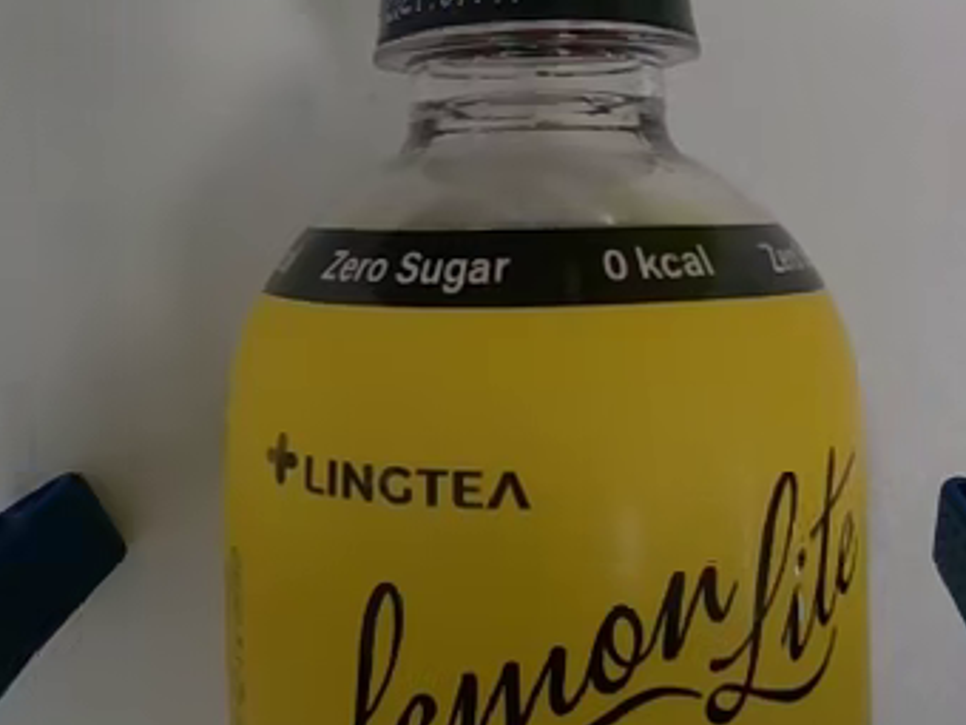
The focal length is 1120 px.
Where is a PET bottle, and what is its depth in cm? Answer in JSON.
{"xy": [555, 626], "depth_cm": 8.3}
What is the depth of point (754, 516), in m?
0.087
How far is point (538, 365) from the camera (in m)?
0.085
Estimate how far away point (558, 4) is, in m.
0.099
